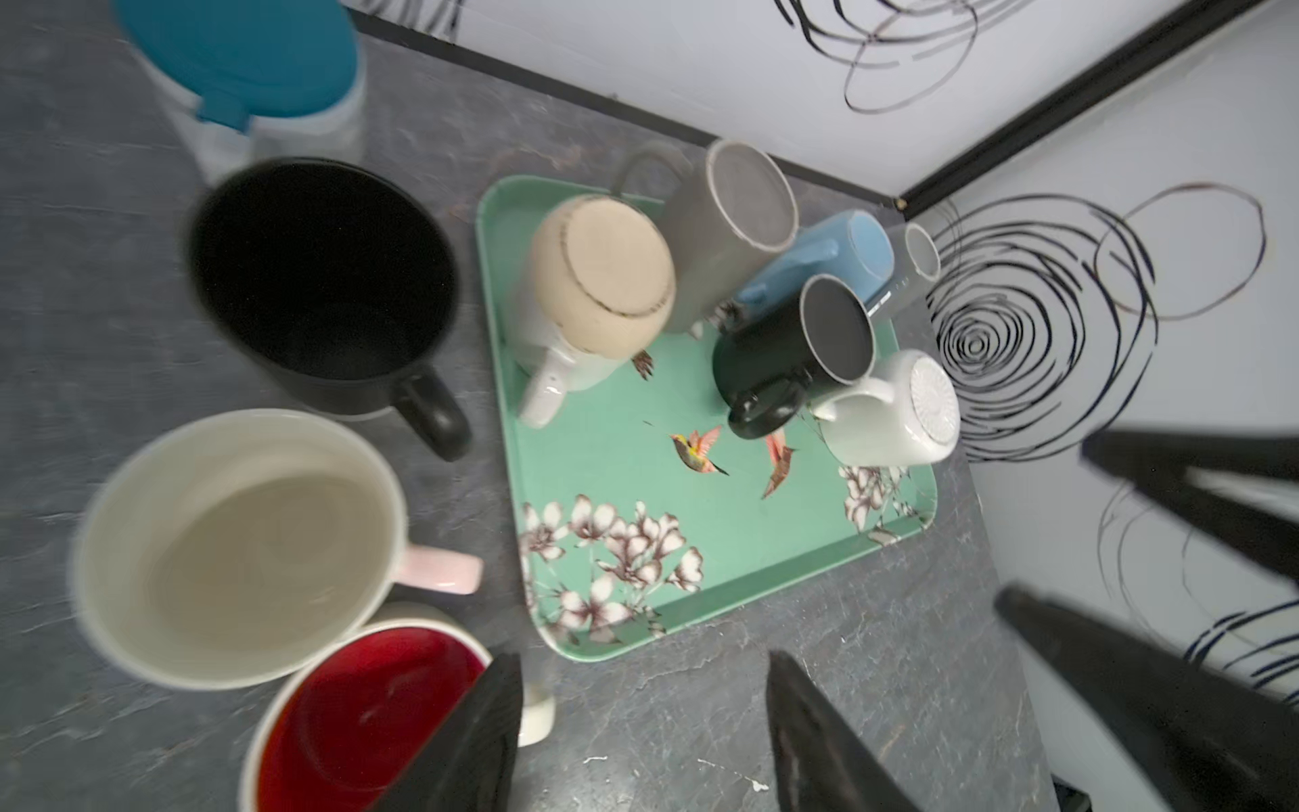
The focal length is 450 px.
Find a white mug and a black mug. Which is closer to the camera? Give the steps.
White mug: at (214, 616), depth ≈ 15.4 cm
Black mug: at (805, 350), depth ≈ 30.9 cm
Compare the depths: 15.4 < 30.9
Closer: white mug
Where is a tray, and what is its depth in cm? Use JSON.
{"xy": [651, 543], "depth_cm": 32.3}
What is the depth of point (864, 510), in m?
0.445
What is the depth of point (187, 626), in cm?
14.2
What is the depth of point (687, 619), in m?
0.308
